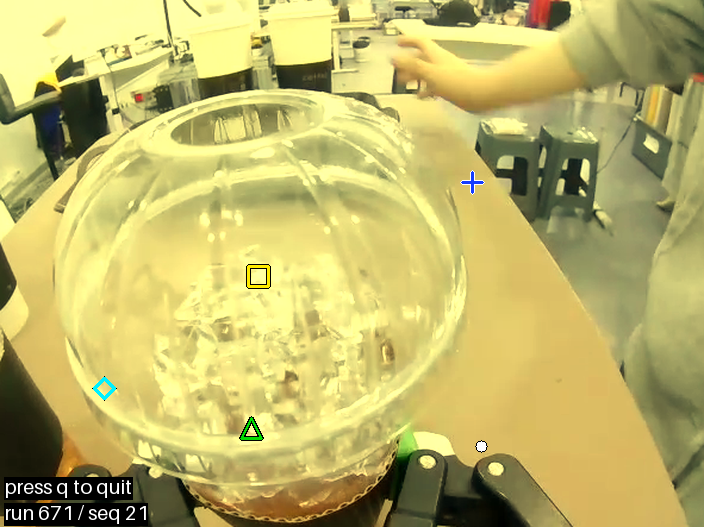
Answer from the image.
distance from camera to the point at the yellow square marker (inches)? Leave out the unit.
3.0
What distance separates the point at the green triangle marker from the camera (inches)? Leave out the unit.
2.8
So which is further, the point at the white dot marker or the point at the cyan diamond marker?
point at the white dot marker
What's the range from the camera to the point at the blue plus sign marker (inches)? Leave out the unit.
16.9
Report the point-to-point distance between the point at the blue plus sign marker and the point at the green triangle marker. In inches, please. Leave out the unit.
15.9
